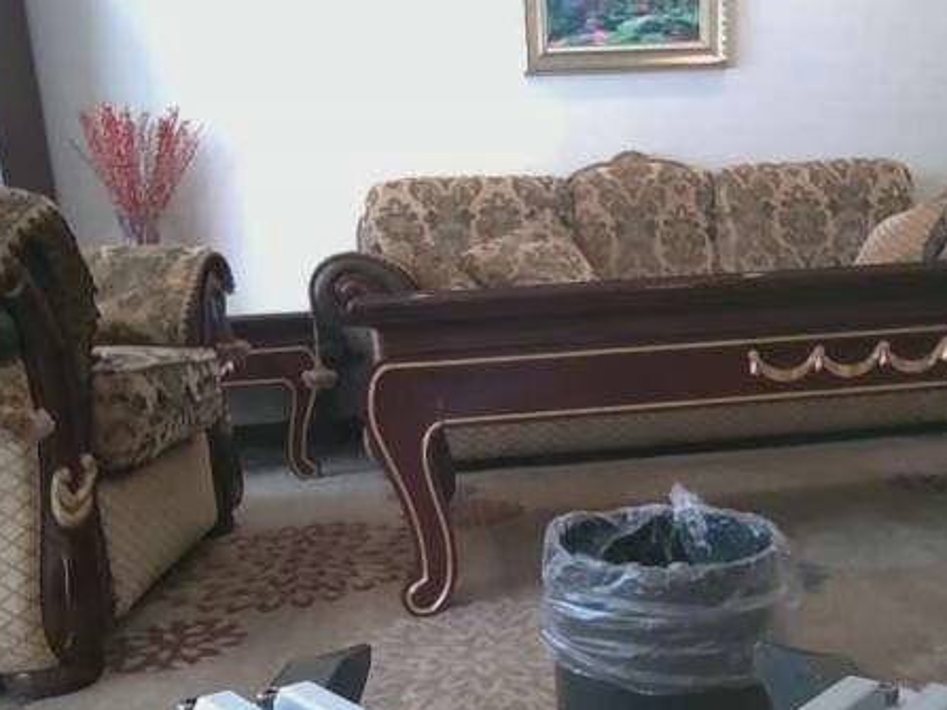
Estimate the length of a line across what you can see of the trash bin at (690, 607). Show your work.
Actual size ≈ 20.6 cm
Opposite edges: (543, 607), (782, 607)
Apparent size = 782 − 543 = 239 px
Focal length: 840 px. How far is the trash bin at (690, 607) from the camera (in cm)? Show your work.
Depth = focal length × actual size / apparent size = 840 × 20.6 / 239 = 72.4 cm
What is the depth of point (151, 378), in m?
1.334
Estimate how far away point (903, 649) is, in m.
1.105
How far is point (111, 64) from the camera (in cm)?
302.3
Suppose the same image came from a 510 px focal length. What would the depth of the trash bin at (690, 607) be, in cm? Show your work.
Depth = focal length × actual size / apparent size = 510 × 20.6 / 239 = 44.0 cm
